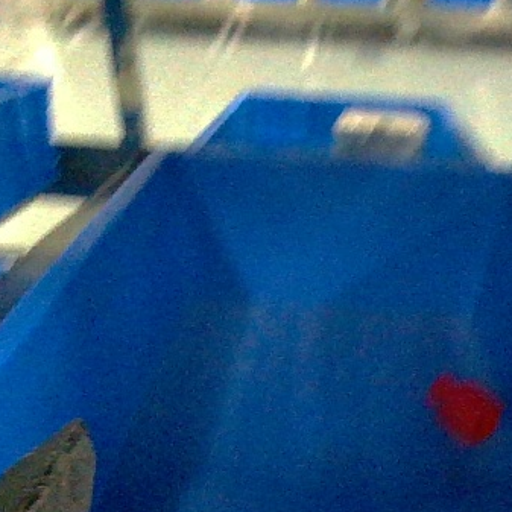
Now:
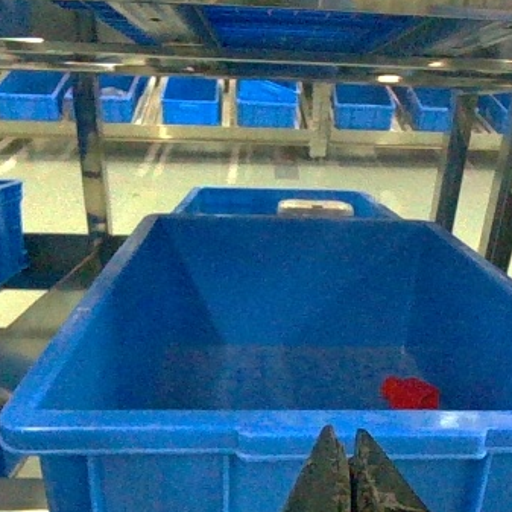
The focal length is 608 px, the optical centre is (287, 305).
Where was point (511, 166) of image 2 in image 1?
out of view
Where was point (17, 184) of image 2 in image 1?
[44, 86]
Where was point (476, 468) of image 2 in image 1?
out of view
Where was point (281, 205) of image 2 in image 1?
[339, 123]
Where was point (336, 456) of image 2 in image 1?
on the gripper
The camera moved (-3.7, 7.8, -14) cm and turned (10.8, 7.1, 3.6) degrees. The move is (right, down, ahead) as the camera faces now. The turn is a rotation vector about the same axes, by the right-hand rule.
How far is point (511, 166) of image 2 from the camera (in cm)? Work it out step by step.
Match in image 1: out of view, so can't triangulate
Depth by eye ≈ 109.4 cm
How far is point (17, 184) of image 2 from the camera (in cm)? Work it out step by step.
Match in image 1: (44, 86)
Lens distortion: small
With the camera's turn undone = (44, 86) rotated by (-10.8, -7.1, -3.6) degrees = (-45, 218)
Disparity in x = -45 - 17 = -62 px
Pixels from centre = -45 - 287 = -332 px
Depth = (focal length × move right - pixels from centre × move ahead) / disparity = (608 × (-3.7) - (-332) × (-14)) / (-62) = (-2249.6 - 4648) / (-62) = -6897.6 / (-62) = 111.3 cm
